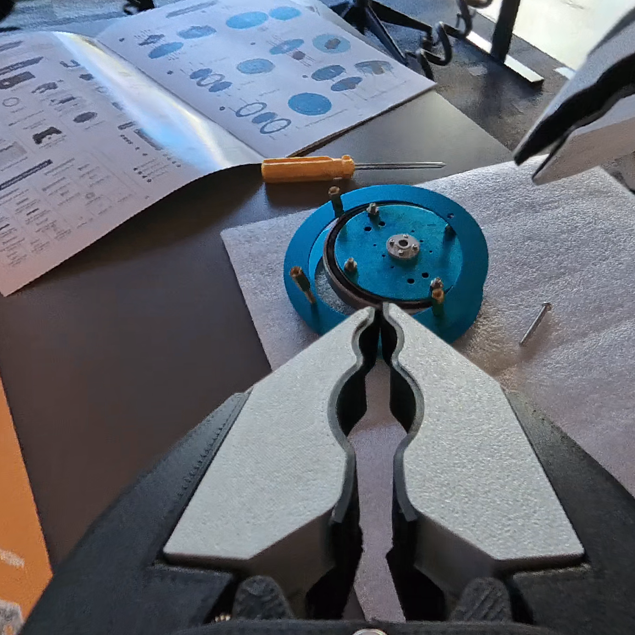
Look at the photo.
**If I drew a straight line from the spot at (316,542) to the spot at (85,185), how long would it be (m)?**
Approximately 0.342 m

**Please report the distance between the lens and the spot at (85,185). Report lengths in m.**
Approximately 0.345 m

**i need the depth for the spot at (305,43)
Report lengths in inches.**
Approximately 19.7 in

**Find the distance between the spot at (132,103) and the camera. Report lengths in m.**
Approximately 0.405 m

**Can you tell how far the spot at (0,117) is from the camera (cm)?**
Approximately 39.8 cm

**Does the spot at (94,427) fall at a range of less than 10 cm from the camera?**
No

